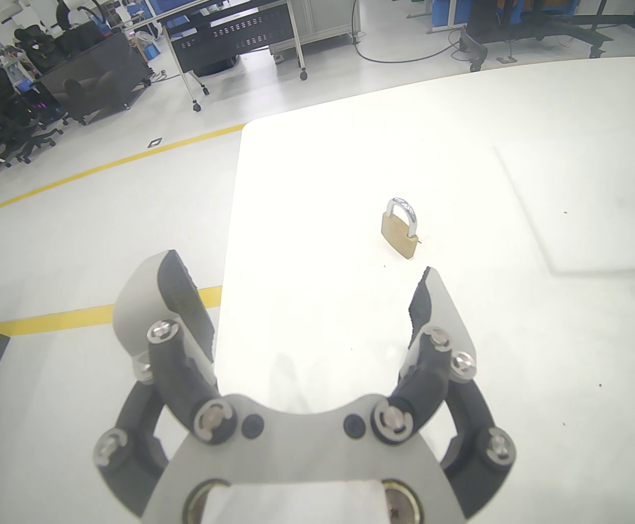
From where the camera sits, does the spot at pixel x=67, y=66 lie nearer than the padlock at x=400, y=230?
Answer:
No
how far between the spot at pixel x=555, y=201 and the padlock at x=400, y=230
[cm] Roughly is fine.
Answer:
Approximately 19 cm
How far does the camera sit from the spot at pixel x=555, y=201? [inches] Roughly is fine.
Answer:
Approximately 10 in
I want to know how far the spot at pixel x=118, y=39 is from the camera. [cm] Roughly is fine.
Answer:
Approximately 255 cm
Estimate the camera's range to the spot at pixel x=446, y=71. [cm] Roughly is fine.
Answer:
Approximately 179 cm
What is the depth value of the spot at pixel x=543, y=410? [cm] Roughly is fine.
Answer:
Approximately 18 cm
